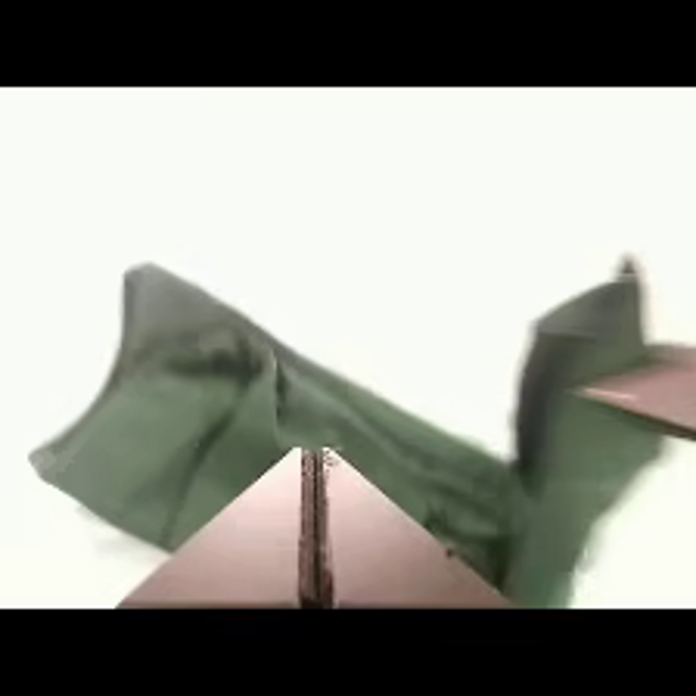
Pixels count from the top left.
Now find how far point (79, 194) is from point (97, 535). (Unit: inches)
9.5
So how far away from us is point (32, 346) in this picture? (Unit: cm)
48.8
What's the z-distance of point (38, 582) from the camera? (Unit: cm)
44.5
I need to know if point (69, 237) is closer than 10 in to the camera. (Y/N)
N
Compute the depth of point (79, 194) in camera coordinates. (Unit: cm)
53.3
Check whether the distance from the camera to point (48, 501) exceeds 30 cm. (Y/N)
Y
